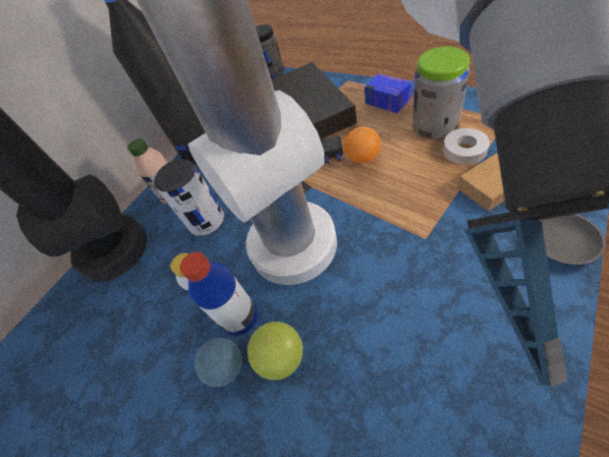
1. what depth is the box at [387, 92] at
67.3 cm.
2. distance from the box at [387, 92] to point [64, 411]?
72.3 cm.
3. How far does the camera sit from the plug at [332, 147]?
64.1 cm.
4. Find the depth of point [359, 149].
59.1 cm.
5. I'd like the distance from the camera to the ball at [218, 362].
41.3 cm.
6. Say the depth of the bottle at [151, 74].
56.8 cm.
7. Quick one: depth of point [344, 121]?
68.3 cm.
